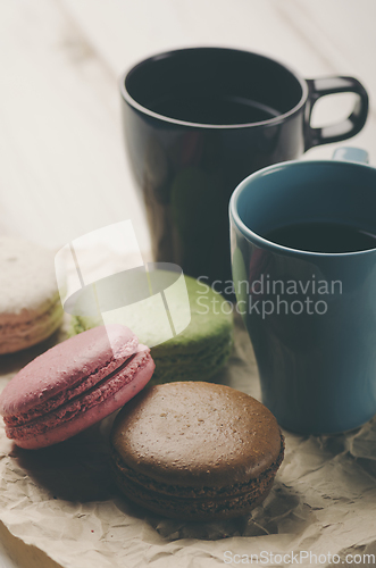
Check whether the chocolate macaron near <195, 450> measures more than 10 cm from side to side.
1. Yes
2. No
2.

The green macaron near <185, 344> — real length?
6 cm

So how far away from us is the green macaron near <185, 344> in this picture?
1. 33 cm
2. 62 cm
1.

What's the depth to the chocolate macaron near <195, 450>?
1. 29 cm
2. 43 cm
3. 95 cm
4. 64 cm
1.

